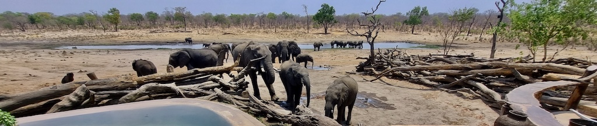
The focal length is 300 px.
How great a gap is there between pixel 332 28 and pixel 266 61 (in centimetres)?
5407

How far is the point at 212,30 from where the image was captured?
177ft

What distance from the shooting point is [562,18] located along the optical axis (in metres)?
10.2

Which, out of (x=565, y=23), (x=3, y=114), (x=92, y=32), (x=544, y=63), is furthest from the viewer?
(x=92, y=32)

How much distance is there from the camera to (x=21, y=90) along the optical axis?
10109mm

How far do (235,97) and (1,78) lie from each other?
11270 millimetres

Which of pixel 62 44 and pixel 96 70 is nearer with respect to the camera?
pixel 96 70

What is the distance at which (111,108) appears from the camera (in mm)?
6477

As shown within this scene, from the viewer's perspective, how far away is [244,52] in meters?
9.96

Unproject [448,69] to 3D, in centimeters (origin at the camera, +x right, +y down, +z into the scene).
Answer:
(591, 26, 1173)

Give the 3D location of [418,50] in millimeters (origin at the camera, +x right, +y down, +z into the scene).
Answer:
(11768, -1231, 29266)

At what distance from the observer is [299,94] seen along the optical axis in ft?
26.0

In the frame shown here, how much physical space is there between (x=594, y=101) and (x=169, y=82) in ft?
35.8

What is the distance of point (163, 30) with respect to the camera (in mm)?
50688

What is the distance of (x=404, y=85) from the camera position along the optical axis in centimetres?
1216

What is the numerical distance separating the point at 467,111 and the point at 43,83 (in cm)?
1470

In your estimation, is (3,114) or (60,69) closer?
(3,114)

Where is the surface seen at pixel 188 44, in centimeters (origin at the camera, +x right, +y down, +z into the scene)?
(-1311, -226, 3553)

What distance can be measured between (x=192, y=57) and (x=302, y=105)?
662 centimetres

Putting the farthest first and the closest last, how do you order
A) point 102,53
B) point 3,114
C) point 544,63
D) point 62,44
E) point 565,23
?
point 62,44, point 102,53, point 565,23, point 544,63, point 3,114

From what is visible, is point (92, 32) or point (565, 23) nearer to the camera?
point (565, 23)

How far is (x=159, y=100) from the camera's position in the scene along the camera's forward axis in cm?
722

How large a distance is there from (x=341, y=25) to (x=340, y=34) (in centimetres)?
2507
